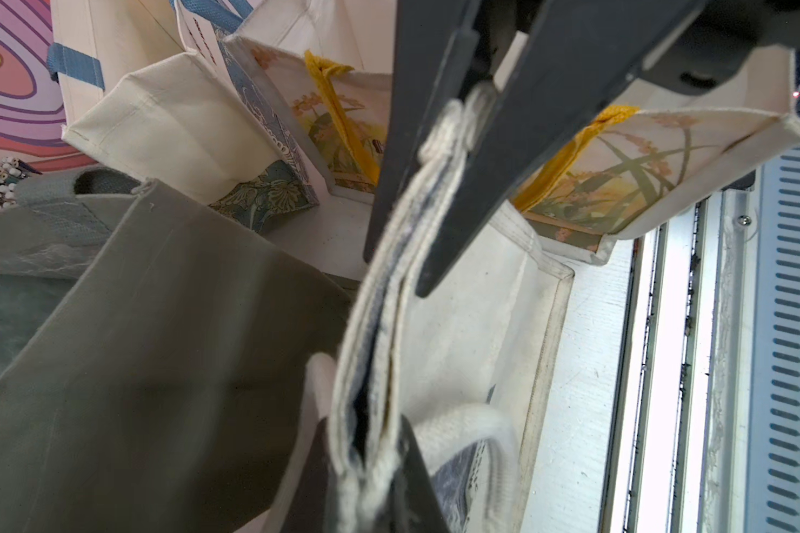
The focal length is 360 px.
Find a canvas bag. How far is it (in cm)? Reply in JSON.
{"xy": [160, 121], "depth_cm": 29.9}
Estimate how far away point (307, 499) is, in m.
0.07
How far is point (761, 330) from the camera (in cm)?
31.8
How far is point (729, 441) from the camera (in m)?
0.30
